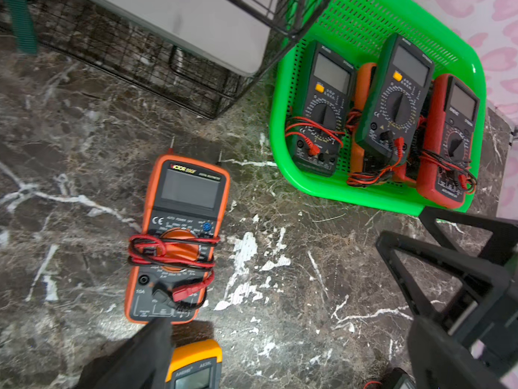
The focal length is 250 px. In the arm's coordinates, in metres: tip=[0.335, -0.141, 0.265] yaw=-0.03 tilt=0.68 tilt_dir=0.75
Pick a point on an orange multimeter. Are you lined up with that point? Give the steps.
Orange multimeter: pixel (170, 258)
Where the gripper would land if lowered vertically: (196, 238)
Offset right in the image ≈ -0.027 m
Offset up in the image ≈ -0.017 m
Image right, in the arm's axes = (cos(yaw), sin(yaw)) = (cos(-0.03), sin(-0.03)) = (1.000, -0.030)
Image up, in the arm's axes = (-sin(yaw), cos(yaw)) = (0.030, 1.000)
Move = offset right * image right + offset up * image up = -0.027 * (1.000, -0.030) + (-0.017) * (0.030, 1.000) = (-0.028, -0.016) m
New position = tip + move = (0.335, -0.141) + (-0.028, -0.016) = (0.307, -0.157) m
Distance to move = sqrt((-0.028)^2 + (-0.016)^2) = 0.032 m
Lined up (within 0.02 m)? 0.032 >= 0.02, so no
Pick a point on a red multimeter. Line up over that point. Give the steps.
Red multimeter: pixel (443, 181)
Where the gripper would land if lowered vertically: (196, 238)
Offset right in the image ≈ 0.337 m
Offset up in the image ≈ 0.057 m
Image right, in the arm's axes = (cos(yaw), sin(yaw)) = (cos(-0.03), sin(-0.03)) = (1.000, -0.030)
Image up, in the arm's axes = (-sin(yaw), cos(yaw)) = (0.030, 1.000)
Move = offset right * image right + offset up * image up = 0.337 * (1.000, -0.030) + 0.057 * (0.030, 1.000) = (0.339, 0.047) m
New position = tip + move = (0.335, -0.141) + (0.339, 0.047) = (0.674, -0.094) m
Distance to move = sqrt(0.339^2 + 0.047^2) = 0.342 m
Lined up already (within 0.02 m)? 0.342 >= 0.02, so no
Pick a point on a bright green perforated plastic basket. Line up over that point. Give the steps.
Bright green perforated plastic basket: pixel (371, 10)
Where the gripper would land if lowered vertically: (196, 238)
Offset right in the image ≈ 0.210 m
Offset up in the image ≈ 0.267 m
Image right, in the arm's axes = (cos(yaw), sin(yaw)) = (cos(-0.03), sin(-0.03)) = (1.000, -0.030)
Image up, in the arm's axes = (-sin(yaw), cos(yaw)) = (0.030, 1.000)
Move = offset right * image right + offset up * image up = 0.210 * (1.000, -0.030) + 0.267 * (0.030, 1.000) = (0.218, 0.261) m
New position = tip + move = (0.335, -0.141) + (0.218, 0.261) = (0.553, 0.120) m
Distance to move = sqrt(0.218^2 + 0.261^2) = 0.340 m
Lined up already (within 0.02 m)? 0.340 >= 0.02, so no
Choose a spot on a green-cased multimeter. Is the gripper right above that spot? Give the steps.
Green-cased multimeter: pixel (406, 67)
Where the gripper would land if lowered vertically: (196, 238)
Offset right in the image ≈ 0.283 m
Offset up in the image ≈ 0.213 m
Image right, in the arm's axes = (cos(yaw), sin(yaw)) = (cos(-0.03), sin(-0.03)) = (1.000, -0.030)
Image up, in the arm's axes = (-sin(yaw), cos(yaw)) = (0.030, 1.000)
Move = offset right * image right + offset up * image up = 0.283 * (1.000, -0.030) + 0.213 * (0.030, 1.000) = (0.289, 0.205) m
New position = tip + move = (0.335, -0.141) + (0.289, 0.205) = (0.624, 0.064) m
Distance to move = sqrt(0.289^2 + 0.205^2) = 0.354 m
Lined up (within 0.02 m)? 0.354 >= 0.02, so no
